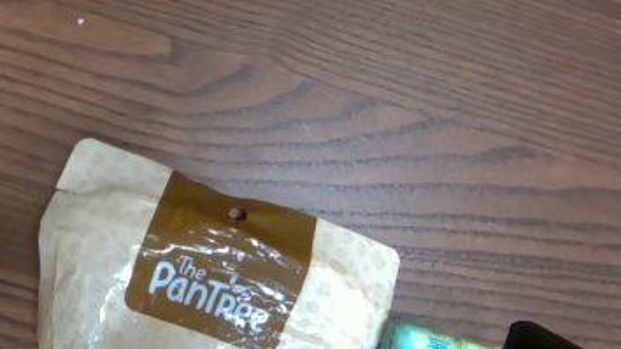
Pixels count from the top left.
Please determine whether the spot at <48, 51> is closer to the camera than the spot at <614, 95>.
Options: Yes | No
Yes

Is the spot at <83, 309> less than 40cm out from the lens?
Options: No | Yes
Yes

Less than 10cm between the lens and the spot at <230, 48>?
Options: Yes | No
No

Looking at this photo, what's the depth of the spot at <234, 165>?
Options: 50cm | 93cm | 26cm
26cm

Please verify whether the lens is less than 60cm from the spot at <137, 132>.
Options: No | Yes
Yes

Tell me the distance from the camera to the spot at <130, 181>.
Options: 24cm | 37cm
24cm

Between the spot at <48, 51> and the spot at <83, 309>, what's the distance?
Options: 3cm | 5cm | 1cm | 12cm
12cm

